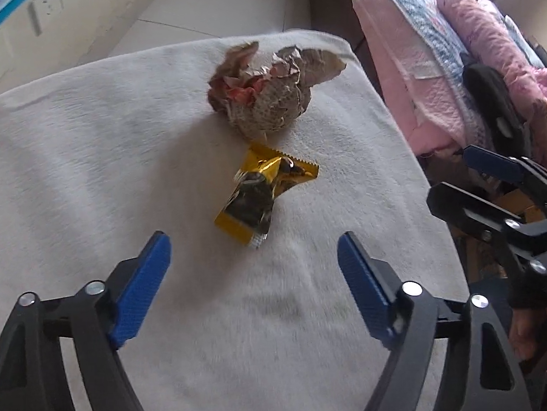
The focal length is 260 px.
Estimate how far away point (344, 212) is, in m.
0.20
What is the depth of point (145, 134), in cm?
17.6
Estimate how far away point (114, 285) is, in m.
0.07
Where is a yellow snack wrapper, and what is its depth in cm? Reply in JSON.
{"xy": [267, 172], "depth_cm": 14.1}
